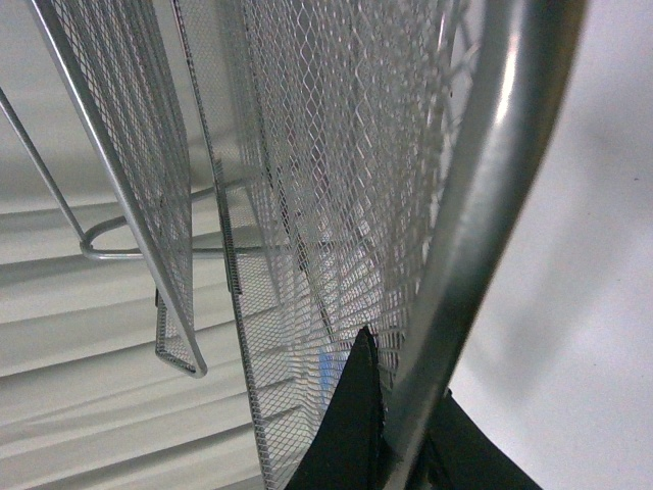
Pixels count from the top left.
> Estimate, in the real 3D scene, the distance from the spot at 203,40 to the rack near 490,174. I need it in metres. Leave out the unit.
0.358
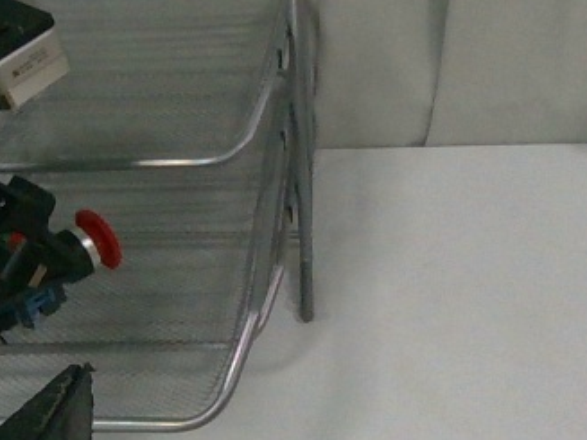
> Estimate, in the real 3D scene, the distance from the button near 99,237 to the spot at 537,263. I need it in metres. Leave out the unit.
0.351
